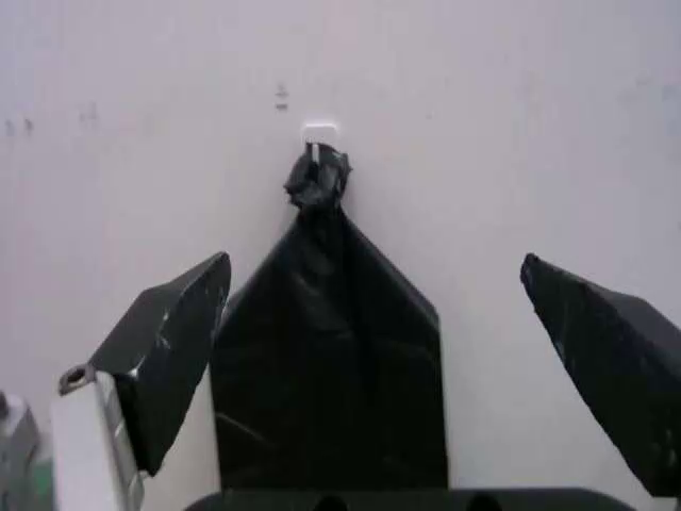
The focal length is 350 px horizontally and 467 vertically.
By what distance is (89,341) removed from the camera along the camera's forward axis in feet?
1.655

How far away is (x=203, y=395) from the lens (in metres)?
0.493

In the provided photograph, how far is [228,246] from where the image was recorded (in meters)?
0.478

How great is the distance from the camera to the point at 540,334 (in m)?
0.439
